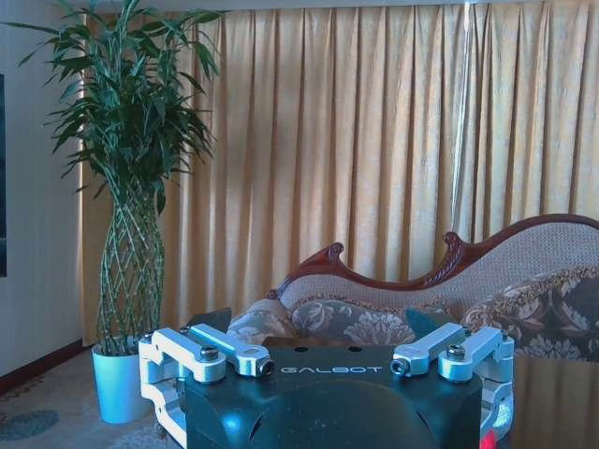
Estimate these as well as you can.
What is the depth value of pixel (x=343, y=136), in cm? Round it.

roughly 239 centimeters

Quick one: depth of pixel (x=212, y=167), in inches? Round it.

roughly 98 inches

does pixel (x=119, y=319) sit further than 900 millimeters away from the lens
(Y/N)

Y

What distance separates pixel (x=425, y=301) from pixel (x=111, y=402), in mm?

roughly 1581 millimeters

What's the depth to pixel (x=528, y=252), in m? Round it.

roughly 1.72 meters

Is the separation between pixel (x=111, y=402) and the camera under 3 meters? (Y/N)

Y

